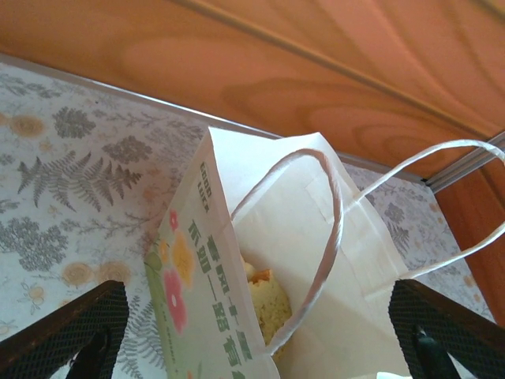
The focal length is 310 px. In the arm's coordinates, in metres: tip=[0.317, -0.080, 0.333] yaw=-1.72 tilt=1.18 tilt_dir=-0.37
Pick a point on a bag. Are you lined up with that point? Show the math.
Bag: at (316, 213)
Where the gripper would land if it went straight down: below the picture
Error right in the picture ≈ 0.123 m
Error up in the picture ≈ 0.132 m
Picture right, in the arm's axes = (cos(yaw), sin(yaw)) = (cos(-1.72), sin(-1.72)) = (-0.149, -0.989)
Picture up, in the arm's axes = (-sin(yaw), cos(yaw)) = (0.989, -0.149)
Move = error right * picture right + error up * picture up = 0.123 * (-0.149, -0.989) + 0.132 * (0.989, -0.149) = (0.112, -0.141) m
Goal = tip + move = (0.317, -0.080) + (0.112, -0.141) = (0.429, -0.221) m
Distance to move = sqrt(0.112^2 + (-0.141)^2) = 0.180 m
Lined up (within 0.02 m)? 0.180 >= 0.02, so no
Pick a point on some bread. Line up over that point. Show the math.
Bread: at (272, 304)
Where the gripper would land if it went straight down: below the picture
Error right in the picture ≈ 0.124 m
Error up in the picture ≈ 0.070 m
Picture right, in the arm's axes = (cos(yaw), sin(yaw)) = (cos(-1.72), sin(-1.72)) = (-0.149, -0.989)
Picture up, in the arm's axes = (-sin(yaw), cos(yaw)) = (0.989, -0.149)
Move = error right * picture right + error up * picture up = 0.124 * (-0.149, -0.989) + 0.070 * (0.989, -0.149) = (0.051, -0.133) m
Goal = tip + move = (0.317, -0.080) + (0.051, -0.133) = (0.368, -0.213) m
Distance to move = sqrt(0.051^2 + (-0.133)^2) = 0.142 m
Already lined up (within 0.02 m)? 0.142 >= 0.02, so no
